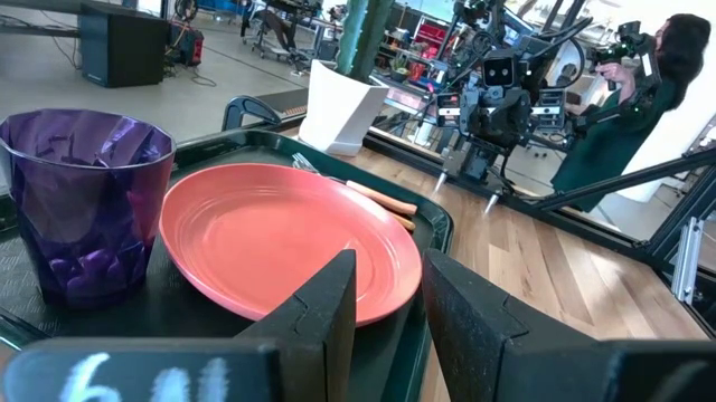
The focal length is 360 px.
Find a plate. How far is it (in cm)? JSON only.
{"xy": [260, 221], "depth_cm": 38.9}
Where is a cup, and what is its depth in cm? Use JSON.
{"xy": [75, 225], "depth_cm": 20.6}
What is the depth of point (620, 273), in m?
0.60
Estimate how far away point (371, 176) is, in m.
0.57
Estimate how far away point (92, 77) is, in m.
2.96
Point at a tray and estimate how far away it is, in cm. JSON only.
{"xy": [168, 312], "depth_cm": 26.4}
